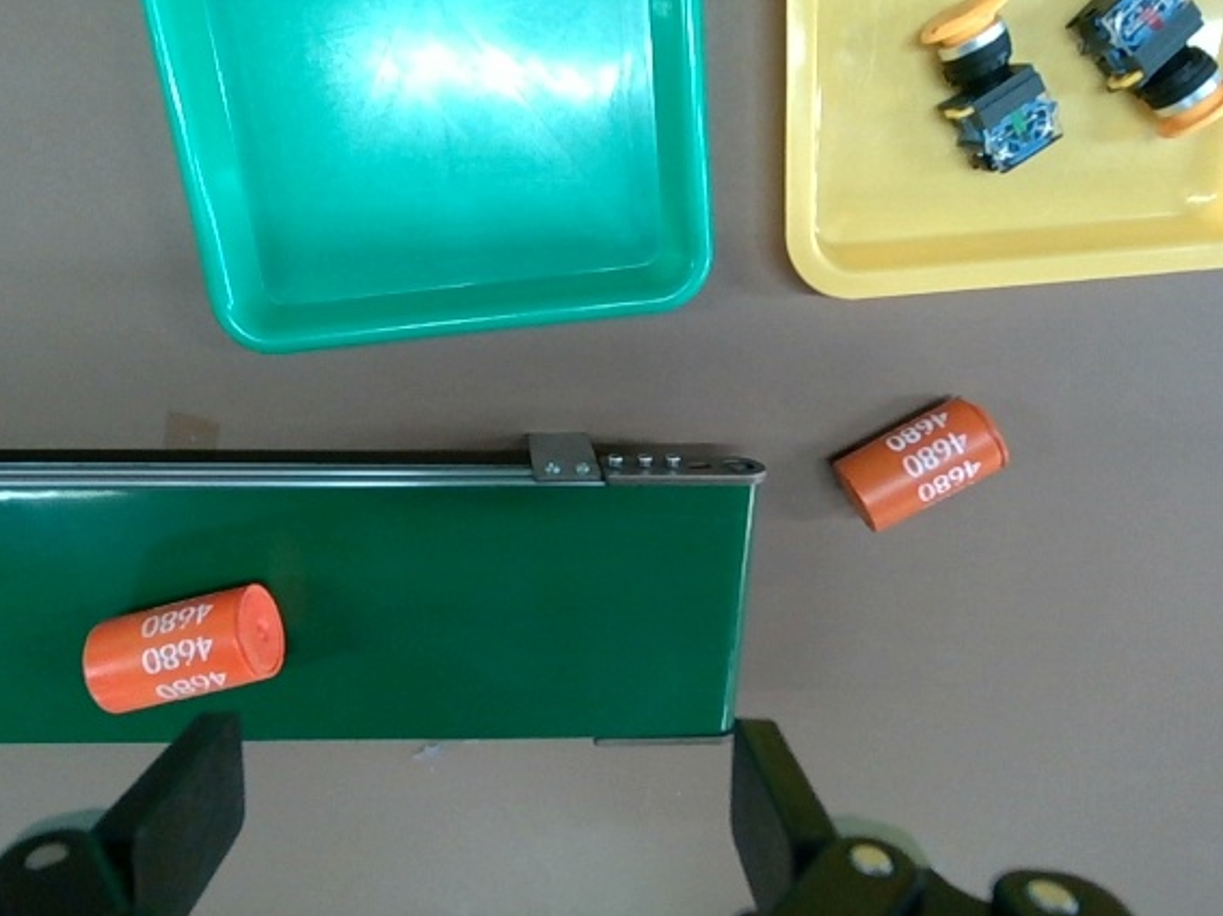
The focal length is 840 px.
Judging by the image, how wide do you think the orange numbered cylinder @ <214, 642> is? Answer in centimeters. Number only.
4.7
Give an estimate of the overall length of the orange numbered cylinder @ <214, 642>. Answer in centimeters. Number only.
9.2
Could you tell me how far apart the green tray @ <437, 117> and the orange numbered cylinder @ <214, 642> really are? Answer in centimeters. Number only.
27.6
